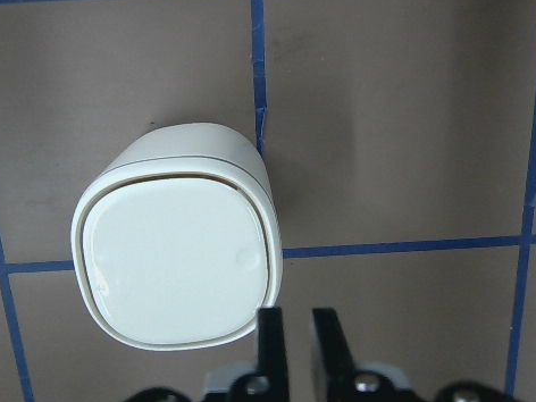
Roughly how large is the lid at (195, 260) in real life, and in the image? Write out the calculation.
Real size: about 11.2 cm
Opposite edges: (84, 269), (266, 255)
Apparent size = sqrt((266 - 84)^2 + (269 - 255)^2) = 183 px
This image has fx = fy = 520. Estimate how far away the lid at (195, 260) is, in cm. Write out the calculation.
Depth = focal length * real size / apparent size = 520 * 11.2 / 183 = 31.8 cm
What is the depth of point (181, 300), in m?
0.328
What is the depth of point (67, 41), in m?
0.414
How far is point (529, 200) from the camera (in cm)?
46.3
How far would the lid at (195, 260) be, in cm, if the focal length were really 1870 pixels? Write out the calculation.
Depth = focal length * real size / apparent size = 1870 * 11.2 / 183 = 114.4 cm
